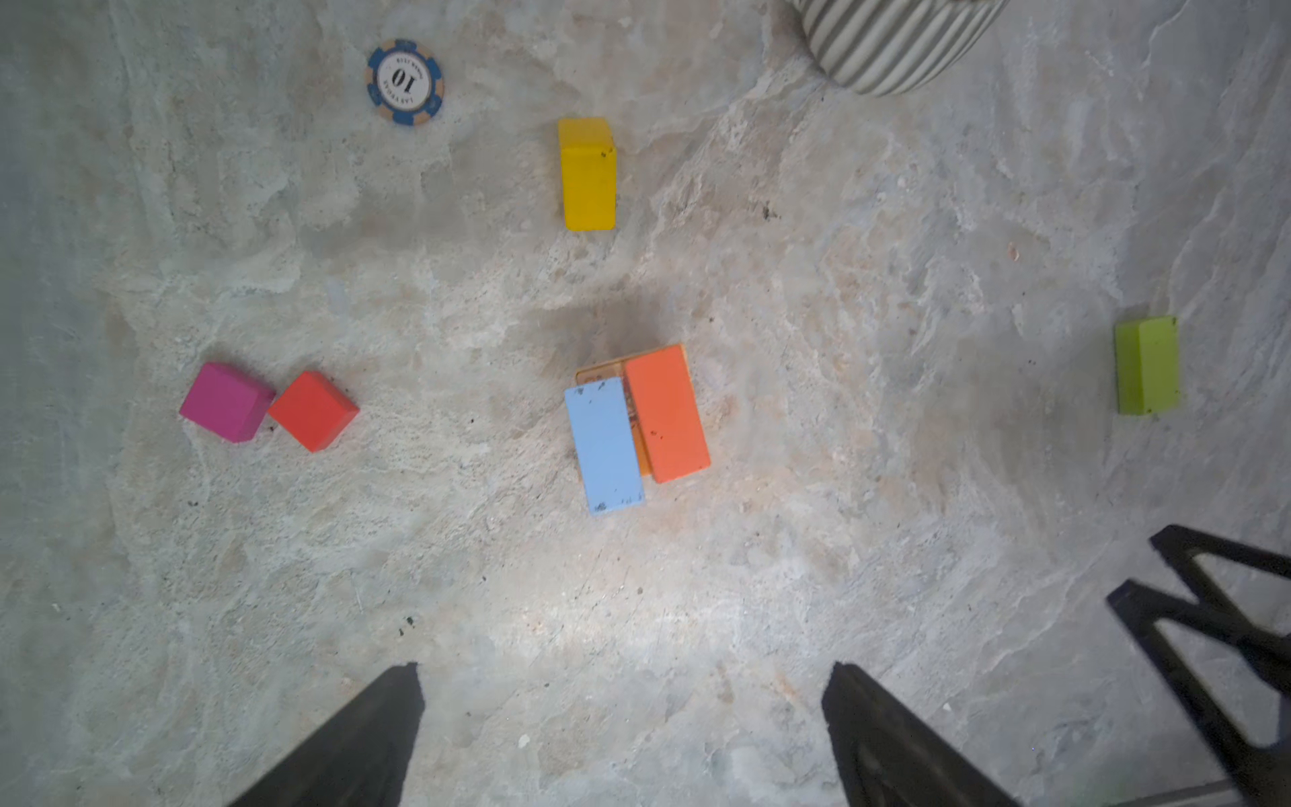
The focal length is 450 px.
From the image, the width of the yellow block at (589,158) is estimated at 29 mm.
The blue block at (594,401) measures 28 mm across.
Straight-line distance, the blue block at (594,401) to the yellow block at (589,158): 124 mm.
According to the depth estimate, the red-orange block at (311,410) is 245 mm from the camera.
